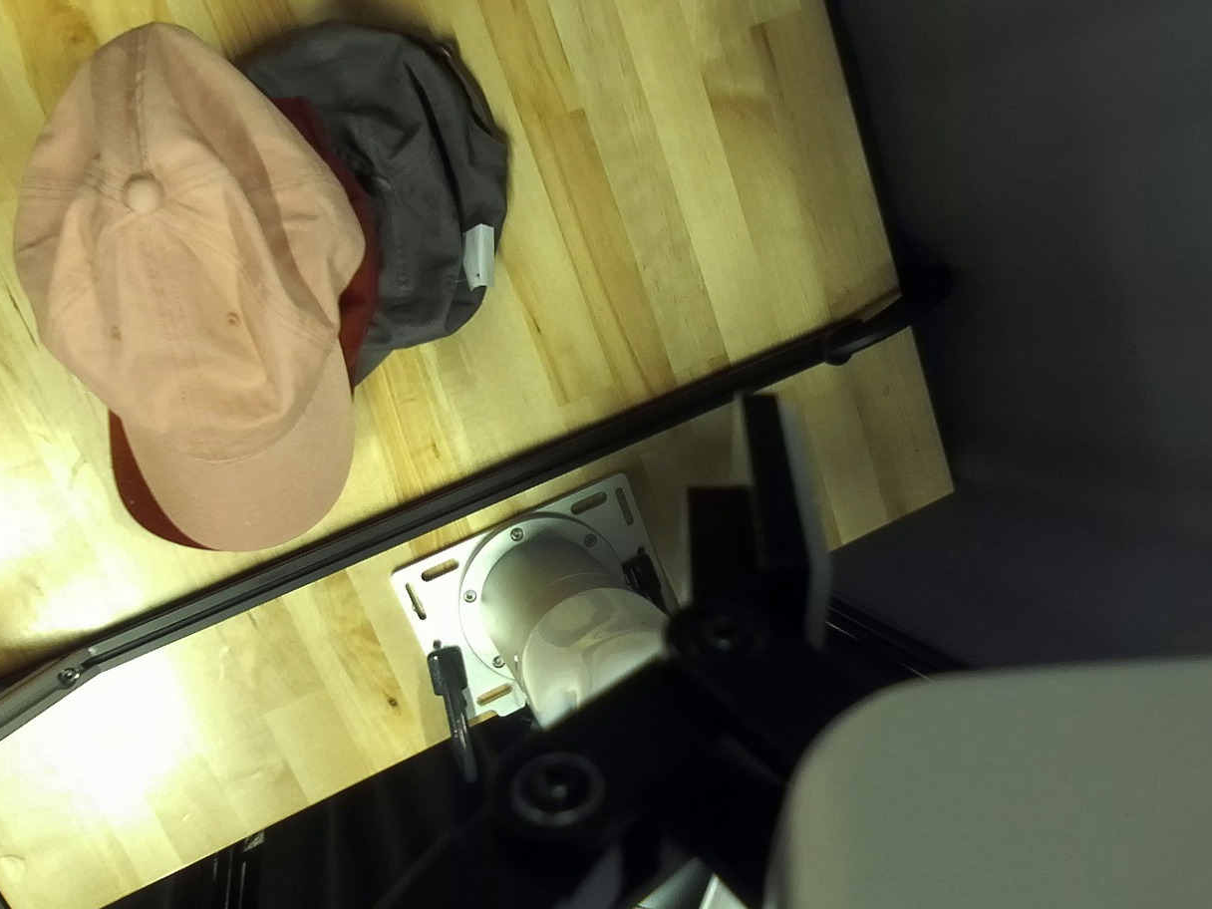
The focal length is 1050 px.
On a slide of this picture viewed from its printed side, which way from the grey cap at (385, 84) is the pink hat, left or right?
left

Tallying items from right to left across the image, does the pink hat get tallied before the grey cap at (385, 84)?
no

